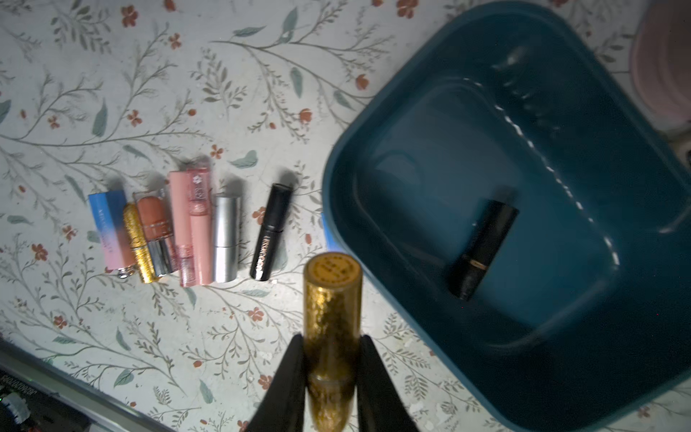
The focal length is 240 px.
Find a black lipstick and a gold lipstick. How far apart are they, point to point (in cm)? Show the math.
Black lipstick: pixel (279, 197), depth ≈ 20.5 cm
Gold lipstick: pixel (332, 276), depth ≈ 7.4 cm
Gap in the image plane ≈ 5.5 cm
Depth gap = 20.5 - 7.4 = 13.1 cm
Total distance = sqrt(gap in the image plane^2 + depth gap^2) = sqrt(5.5^2 + 13.1^2) = 14.2 cm
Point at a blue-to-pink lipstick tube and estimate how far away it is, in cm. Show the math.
Location: (106, 203)
Edges: (105, 192), (127, 276)
Span in pixels = sqrt((127 - 105)^2 + (276 - 192)^2) = 87 px
True span ≈ 7.8 cm
Distance from the camera = focal length * true span / span in pixels = 240 * 7.8 / 87 = 21.5 cm
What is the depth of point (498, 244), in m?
0.188
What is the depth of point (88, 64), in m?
0.219
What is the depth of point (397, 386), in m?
0.243
